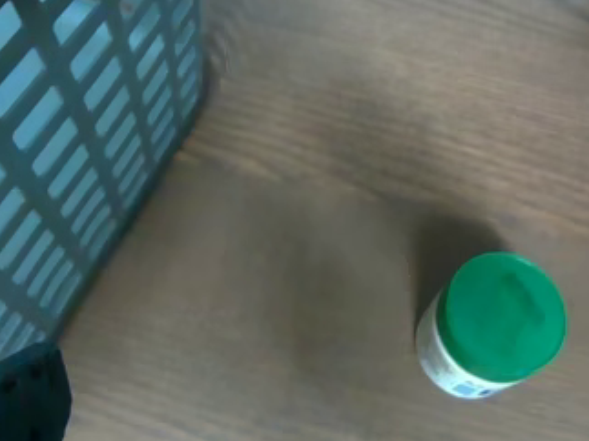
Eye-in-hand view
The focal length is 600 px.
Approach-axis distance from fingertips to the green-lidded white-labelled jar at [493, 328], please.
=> 168 mm.
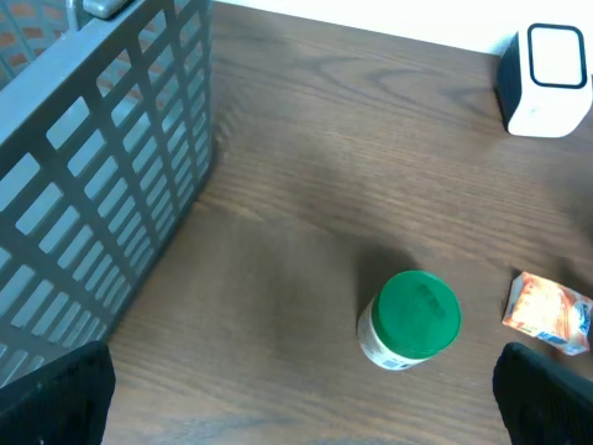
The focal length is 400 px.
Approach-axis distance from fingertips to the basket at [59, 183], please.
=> 110 mm.
